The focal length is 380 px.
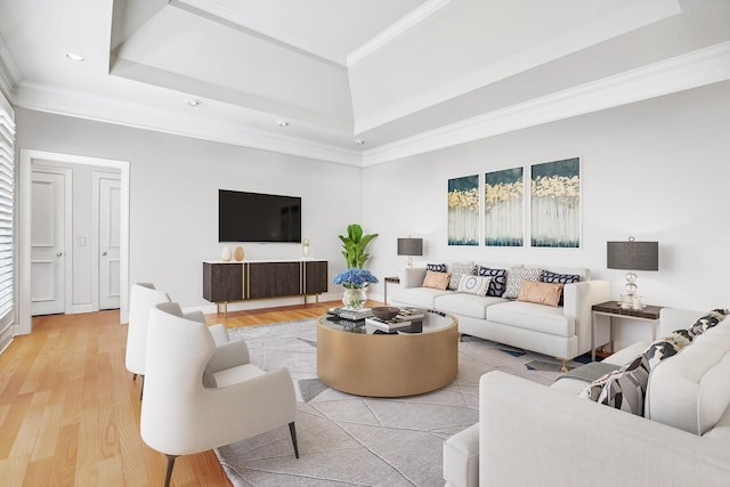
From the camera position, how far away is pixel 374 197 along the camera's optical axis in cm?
721

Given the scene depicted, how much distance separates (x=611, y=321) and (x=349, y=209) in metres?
4.64

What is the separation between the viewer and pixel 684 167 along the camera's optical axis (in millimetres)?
3580

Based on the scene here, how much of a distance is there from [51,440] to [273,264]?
152 inches

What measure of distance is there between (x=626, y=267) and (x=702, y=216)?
83 cm

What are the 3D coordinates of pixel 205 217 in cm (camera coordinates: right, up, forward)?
(-237, 39, 567)

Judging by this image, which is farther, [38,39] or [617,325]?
[617,325]

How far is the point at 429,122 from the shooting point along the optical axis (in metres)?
5.42

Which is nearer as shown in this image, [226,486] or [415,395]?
[226,486]

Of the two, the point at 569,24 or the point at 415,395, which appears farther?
the point at 569,24

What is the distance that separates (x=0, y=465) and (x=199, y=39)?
386 centimetres

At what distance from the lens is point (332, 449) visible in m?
2.10

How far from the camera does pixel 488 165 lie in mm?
5297

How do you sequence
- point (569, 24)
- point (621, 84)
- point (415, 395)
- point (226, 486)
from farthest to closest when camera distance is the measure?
point (621, 84), point (569, 24), point (415, 395), point (226, 486)

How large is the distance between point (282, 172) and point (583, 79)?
446 centimetres

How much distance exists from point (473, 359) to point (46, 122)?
5533mm

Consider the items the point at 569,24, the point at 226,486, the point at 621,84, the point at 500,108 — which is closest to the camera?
the point at 226,486

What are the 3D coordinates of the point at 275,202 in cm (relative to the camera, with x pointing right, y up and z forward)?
(-149, 69, 635)

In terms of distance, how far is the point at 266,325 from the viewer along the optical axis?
501cm

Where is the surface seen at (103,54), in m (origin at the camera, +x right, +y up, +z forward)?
(-2.48, 1.80, 3.61)

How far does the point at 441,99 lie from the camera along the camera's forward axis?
4621mm

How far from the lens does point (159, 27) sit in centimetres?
378

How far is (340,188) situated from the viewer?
7156 millimetres
